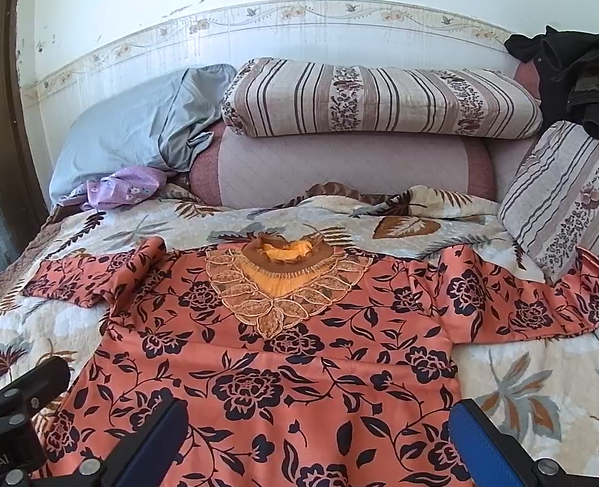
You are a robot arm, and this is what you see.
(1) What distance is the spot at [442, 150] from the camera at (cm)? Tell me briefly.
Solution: The spot at [442, 150] sits about 70.3 centimeters away.
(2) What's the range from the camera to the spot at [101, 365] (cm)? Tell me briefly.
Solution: It's about 32.4 centimeters away.
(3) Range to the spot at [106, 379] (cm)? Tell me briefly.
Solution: The spot at [106, 379] sits about 30.7 centimeters away.
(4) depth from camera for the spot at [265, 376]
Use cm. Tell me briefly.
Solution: That's 30.0 centimeters.
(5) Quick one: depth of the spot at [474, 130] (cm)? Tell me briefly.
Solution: Depth: 63.2 centimeters.
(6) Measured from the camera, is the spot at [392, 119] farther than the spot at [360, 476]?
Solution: yep
